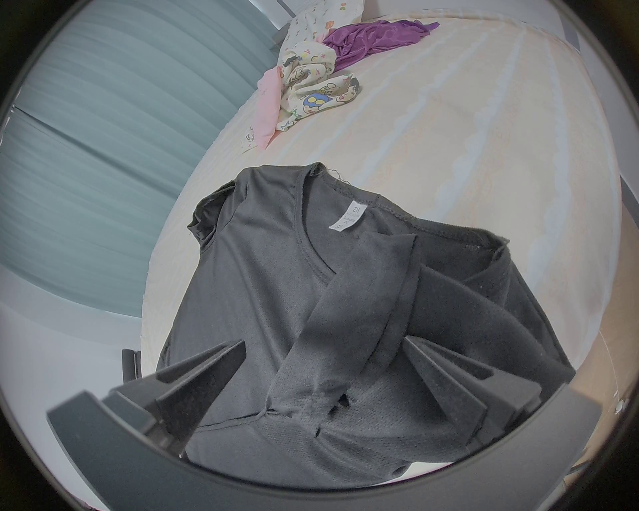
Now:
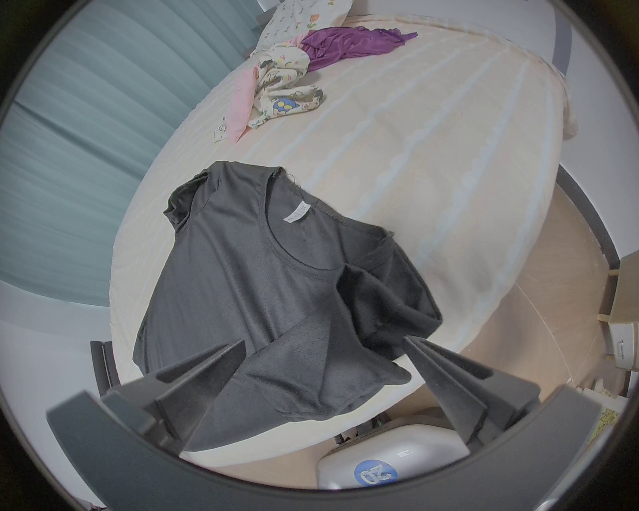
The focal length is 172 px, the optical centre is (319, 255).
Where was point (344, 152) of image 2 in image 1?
[401, 137]
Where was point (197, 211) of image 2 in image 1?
[223, 225]
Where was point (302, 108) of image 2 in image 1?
[336, 101]
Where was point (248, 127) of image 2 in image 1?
[277, 130]
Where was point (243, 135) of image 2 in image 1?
[272, 140]
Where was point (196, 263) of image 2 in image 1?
[220, 284]
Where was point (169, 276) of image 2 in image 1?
[193, 297]
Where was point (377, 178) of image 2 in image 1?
[454, 164]
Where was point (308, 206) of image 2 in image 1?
[363, 206]
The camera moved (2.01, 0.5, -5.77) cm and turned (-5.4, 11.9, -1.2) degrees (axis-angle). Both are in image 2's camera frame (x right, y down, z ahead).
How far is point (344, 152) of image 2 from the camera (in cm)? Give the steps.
Match in image 1: (401, 137)
Lens distortion: too large to triangulate
Depth ≈ 19.6 cm
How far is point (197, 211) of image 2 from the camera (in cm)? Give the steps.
Match in image 1: (223, 225)
Lens distortion: too large to triangulate
Depth ≈ 27.8 cm
